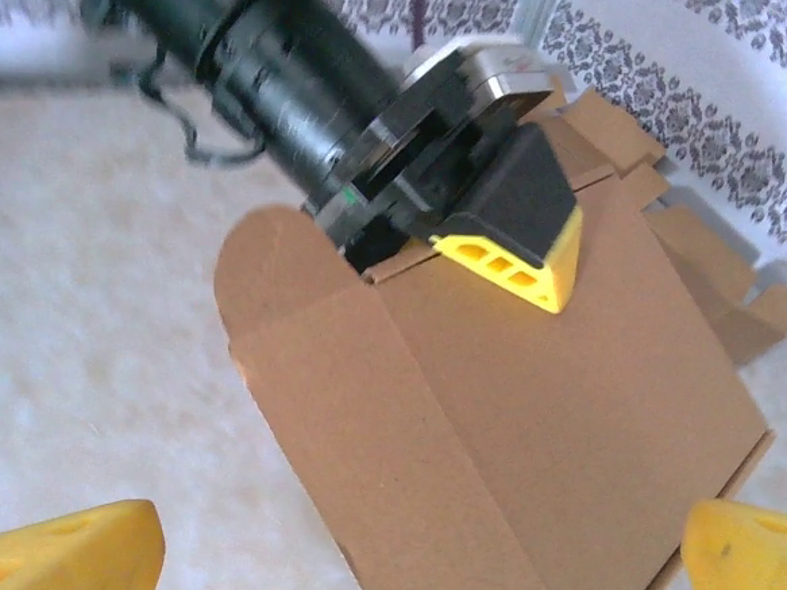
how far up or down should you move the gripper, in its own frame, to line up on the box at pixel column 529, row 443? 43mm down
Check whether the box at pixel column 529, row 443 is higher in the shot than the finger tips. yes
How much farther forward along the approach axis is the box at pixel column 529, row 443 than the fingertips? around 78mm
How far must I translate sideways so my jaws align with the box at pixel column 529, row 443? 37mm right
